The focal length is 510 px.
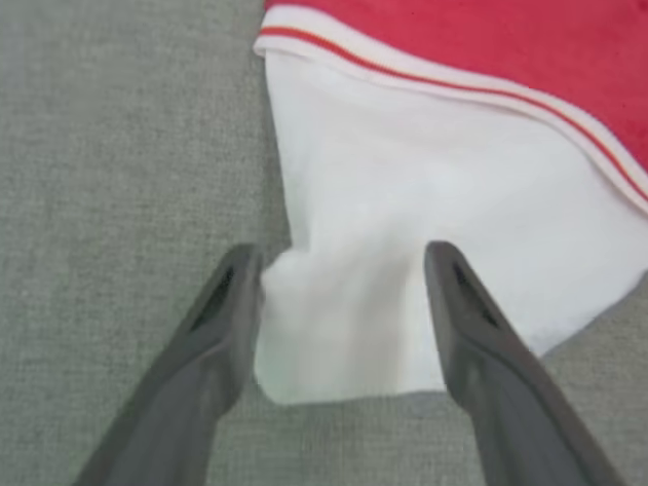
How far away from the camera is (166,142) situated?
14.4cm

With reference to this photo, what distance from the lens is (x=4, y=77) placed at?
14.0cm

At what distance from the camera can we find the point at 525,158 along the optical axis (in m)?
0.146

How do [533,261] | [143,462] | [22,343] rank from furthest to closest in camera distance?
[533,261] > [22,343] > [143,462]

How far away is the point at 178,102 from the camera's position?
0.485 feet

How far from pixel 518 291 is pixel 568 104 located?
0.064m

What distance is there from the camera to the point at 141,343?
5.10 inches

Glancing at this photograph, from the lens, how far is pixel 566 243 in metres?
0.148

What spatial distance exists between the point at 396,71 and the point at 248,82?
0.152 feet

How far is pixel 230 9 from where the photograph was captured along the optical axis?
0.532 feet

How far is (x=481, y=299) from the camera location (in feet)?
0.293

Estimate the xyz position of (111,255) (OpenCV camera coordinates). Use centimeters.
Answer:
(-5.5, 0.3, 13.3)

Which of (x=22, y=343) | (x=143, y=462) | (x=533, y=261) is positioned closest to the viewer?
(x=143, y=462)

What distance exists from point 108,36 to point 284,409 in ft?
0.398

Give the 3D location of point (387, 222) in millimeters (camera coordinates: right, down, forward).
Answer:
(16, -5, 131)

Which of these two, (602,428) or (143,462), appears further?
(602,428)

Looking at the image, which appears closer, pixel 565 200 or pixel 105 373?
pixel 105 373

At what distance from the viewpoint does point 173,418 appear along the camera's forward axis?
0.071 m

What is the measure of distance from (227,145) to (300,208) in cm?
3.3

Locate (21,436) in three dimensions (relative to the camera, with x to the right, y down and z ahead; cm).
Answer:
(-6.9, 4.4, 12.0)

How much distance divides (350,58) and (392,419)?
4.06 inches

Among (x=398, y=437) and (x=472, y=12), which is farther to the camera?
(x=472, y=12)

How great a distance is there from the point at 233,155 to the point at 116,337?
5.7 centimetres
